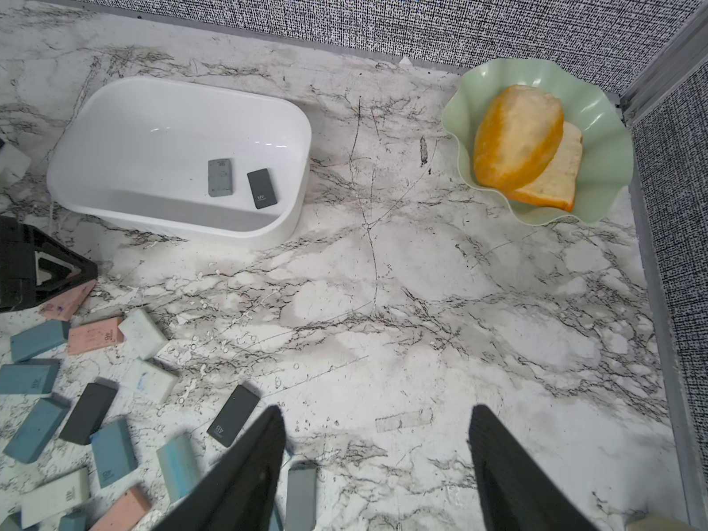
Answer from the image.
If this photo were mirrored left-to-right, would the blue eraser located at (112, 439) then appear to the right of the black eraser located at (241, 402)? Yes.
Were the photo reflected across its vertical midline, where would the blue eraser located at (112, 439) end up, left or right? Right.
